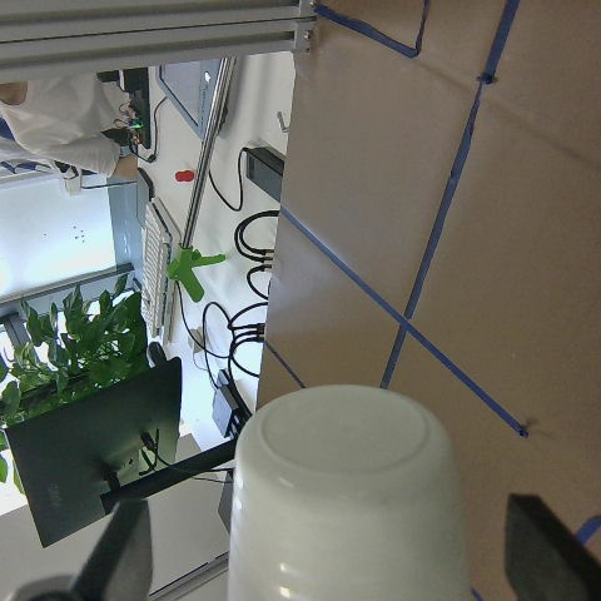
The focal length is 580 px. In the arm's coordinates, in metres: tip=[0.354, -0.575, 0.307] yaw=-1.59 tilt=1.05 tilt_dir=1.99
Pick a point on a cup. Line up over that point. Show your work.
Cup: pixel (337, 488)
Where the gripper would land: (324, 510)
Error right in the image ≈ 0.015 m
Error up in the image ≈ 0.024 m
Image right, in the arm's axes = (cos(yaw), sin(yaw)) = (cos(-1.59), sin(-1.59)) = (-0.019, -1.000)
Image up, in the arm's axes = (-sin(yaw), cos(yaw)) = (1.000, -0.019)
Move = error right × image right + error up × image up = 0.015 × (-0.019, -1.000) + 0.024 × (1.000, -0.019) = (0.024, -0.015) m
Goal = tip + move = (0.354, -0.575) + (0.024, -0.015) = (0.378, -0.590) m
Distance to move = √(0.024² + (-0.015)²) = 0.028 m
Lined up already (within 0.02 m)? 0.028 ≥ 0.02, so no
